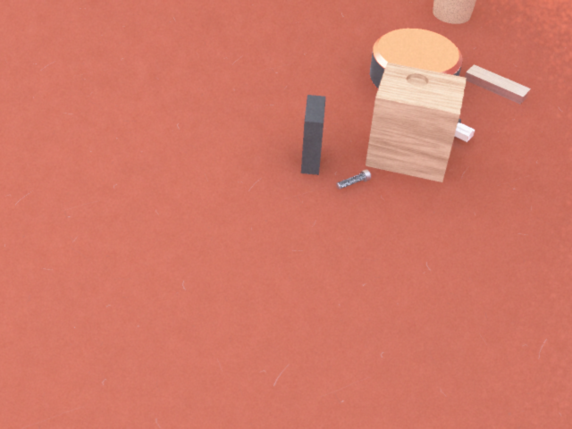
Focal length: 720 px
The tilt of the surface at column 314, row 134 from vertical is 0 degrees.
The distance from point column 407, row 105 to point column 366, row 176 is 6.9 cm.
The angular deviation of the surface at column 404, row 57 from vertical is 90 degrees.
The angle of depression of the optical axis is 45 degrees.
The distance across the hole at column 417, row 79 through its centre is 1.8 cm.
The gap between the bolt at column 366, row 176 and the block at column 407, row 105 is 1.3 cm.
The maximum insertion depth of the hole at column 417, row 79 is 0.4 cm.
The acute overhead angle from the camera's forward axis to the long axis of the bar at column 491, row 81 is 54 degrees.
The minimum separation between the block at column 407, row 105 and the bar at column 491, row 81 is 9.9 cm.
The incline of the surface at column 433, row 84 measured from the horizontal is 0 degrees.
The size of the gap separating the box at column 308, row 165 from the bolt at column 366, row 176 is 2.0 cm.
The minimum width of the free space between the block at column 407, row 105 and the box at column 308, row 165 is 3.8 cm.
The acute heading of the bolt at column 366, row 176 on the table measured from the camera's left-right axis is 30 degrees.
